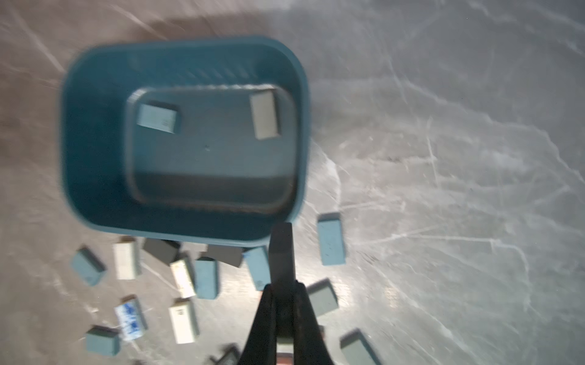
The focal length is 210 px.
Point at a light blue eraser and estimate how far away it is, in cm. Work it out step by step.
Location: (327, 227)
Edge pixels: (328, 220), (334, 264)
Apparent size = sqrt((334 - 328)^2 + (264 - 220)^2) = 44 px
Actual size: about 4.5 cm
Depth = focal length * actual size / apparent size = 210 * 4.5 / 44 = 21.5 cm
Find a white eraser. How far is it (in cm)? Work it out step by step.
Location: (260, 99)
Edge pixels: (260, 92), (267, 138)
Apparent size = sqrt((267 - 260)^2 + (138 - 92)^2) = 47 px
Actual size: about 4.7 cm
Depth = focal length * actual size / apparent size = 210 * 4.7 / 47 = 21.0 cm
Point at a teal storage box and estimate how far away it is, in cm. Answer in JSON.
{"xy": [171, 171], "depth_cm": 25.2}
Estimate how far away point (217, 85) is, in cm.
23.4
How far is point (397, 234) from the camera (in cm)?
21.7
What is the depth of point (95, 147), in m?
0.228
